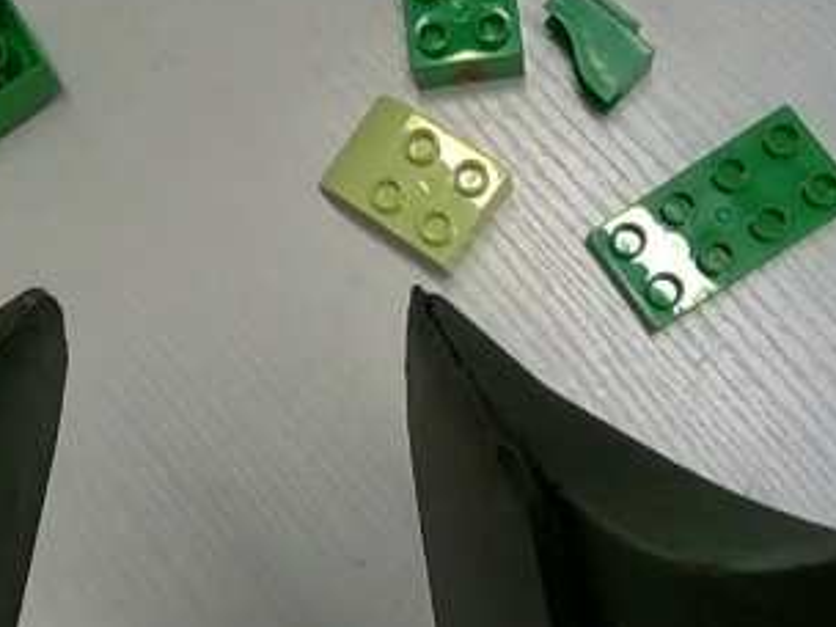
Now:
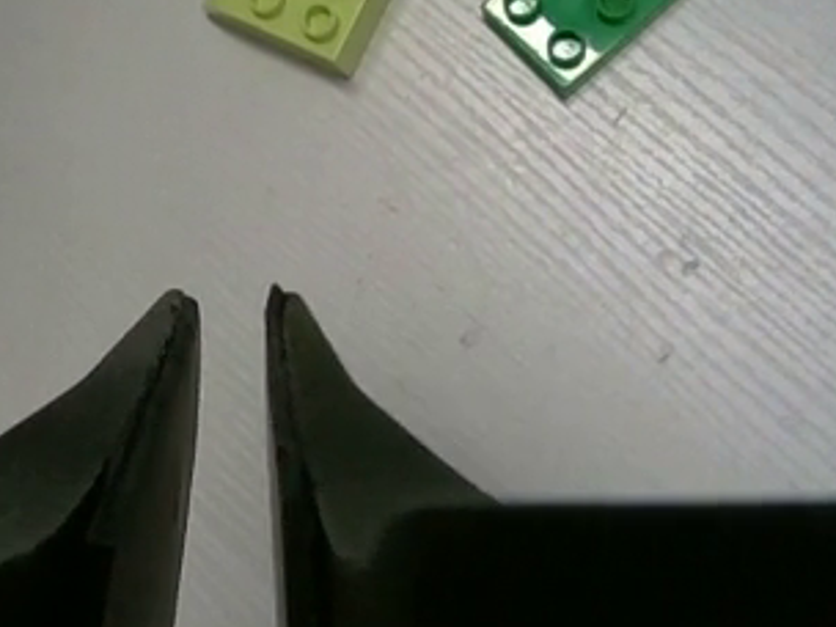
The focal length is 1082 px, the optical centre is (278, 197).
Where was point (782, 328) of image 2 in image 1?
hidden
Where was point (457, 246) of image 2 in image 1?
hidden
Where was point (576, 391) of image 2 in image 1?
hidden
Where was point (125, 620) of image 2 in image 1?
on the gripper
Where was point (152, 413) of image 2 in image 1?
on the gripper
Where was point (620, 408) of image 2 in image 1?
out of view
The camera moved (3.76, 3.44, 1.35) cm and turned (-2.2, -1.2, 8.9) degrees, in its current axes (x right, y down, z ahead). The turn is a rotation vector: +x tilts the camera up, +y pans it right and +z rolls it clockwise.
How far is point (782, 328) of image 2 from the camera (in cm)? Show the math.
Match in image 1: hidden, so can't triangulate
Depth ≈ 25.4 cm
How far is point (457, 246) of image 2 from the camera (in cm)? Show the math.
Match in image 1: hidden, so can't triangulate
Depth ≈ 27.9 cm
